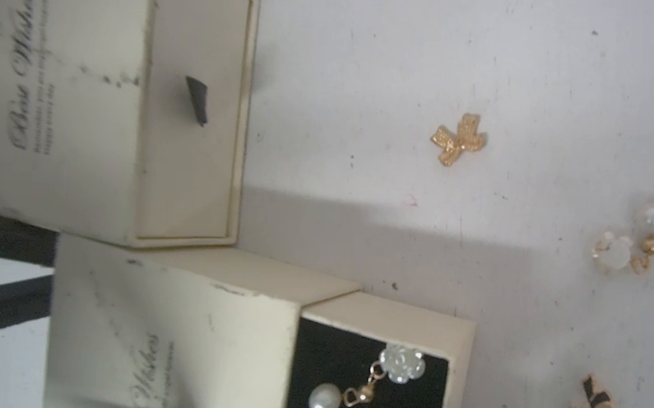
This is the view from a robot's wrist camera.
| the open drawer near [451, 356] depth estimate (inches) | 3.2 |
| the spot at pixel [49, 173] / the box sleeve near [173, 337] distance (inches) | 2.2 |
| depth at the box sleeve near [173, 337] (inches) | 4.3 |
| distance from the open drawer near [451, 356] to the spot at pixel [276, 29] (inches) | 4.5 |
